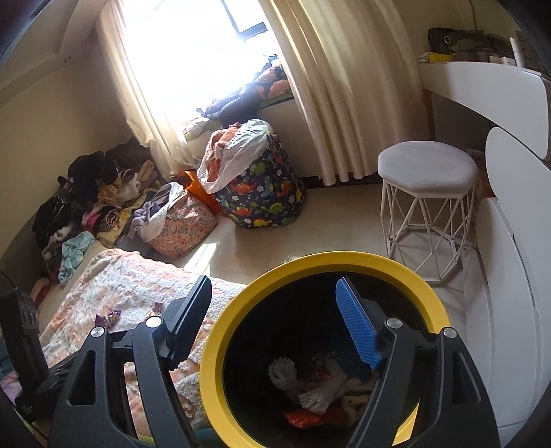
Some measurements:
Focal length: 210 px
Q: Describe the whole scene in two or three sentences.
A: A robot gripper's dark fingers reach over a round container with a yellow rim and some crumpled items inside. Behind it are a padded stool, full patterned bags and a large heap of clothes on the floor. Bright light comes through a window with pale curtains under a sloping ceiling.
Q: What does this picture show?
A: It shows a cluttered room seen from a robot gripper, with an open container in front and piles of clothes and bags near a curtained window.
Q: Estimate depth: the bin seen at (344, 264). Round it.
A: 25 cm
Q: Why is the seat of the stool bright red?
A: The stool's seat isn't red; it's a pale grey.
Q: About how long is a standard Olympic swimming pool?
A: 50 metres
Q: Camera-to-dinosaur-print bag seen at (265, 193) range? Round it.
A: 110 cm
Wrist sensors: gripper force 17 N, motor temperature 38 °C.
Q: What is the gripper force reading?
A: The gripper force reading is 17 N.
